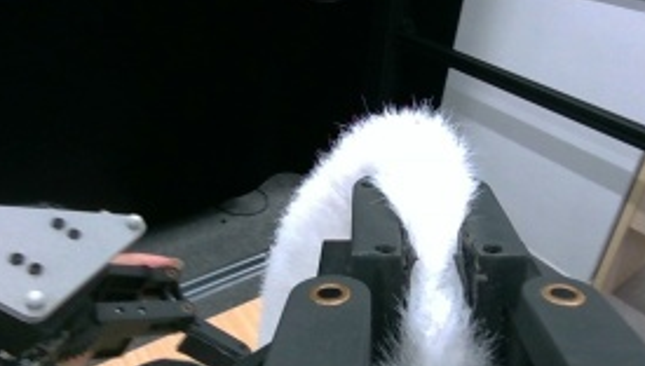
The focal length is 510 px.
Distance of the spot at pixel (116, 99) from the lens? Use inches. 56 inches.
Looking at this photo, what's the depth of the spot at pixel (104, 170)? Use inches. 60 inches.
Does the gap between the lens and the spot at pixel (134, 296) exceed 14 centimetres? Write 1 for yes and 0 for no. 1
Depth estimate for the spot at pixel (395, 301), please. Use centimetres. 8 centimetres.
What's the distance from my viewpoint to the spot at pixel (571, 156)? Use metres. 1.40 metres.
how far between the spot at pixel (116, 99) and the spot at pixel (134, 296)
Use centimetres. 127 centimetres.
